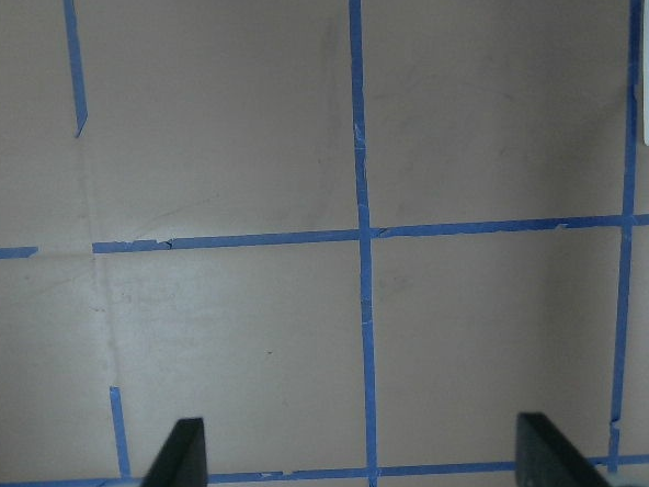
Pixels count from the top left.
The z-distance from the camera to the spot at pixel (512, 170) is 45.2 centimeters.
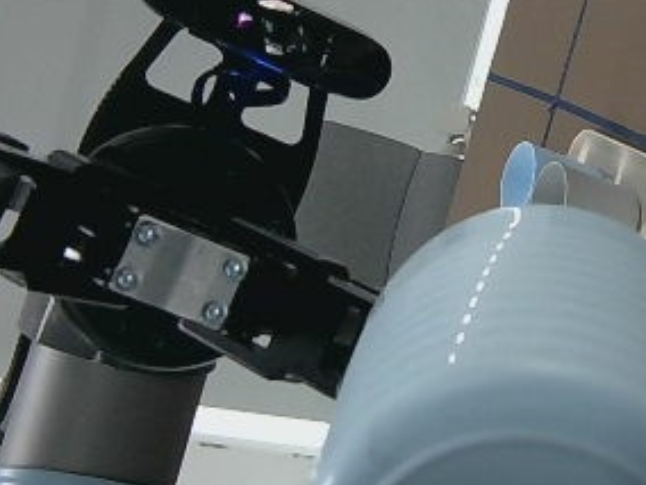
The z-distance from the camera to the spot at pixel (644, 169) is 93.9 centimeters.
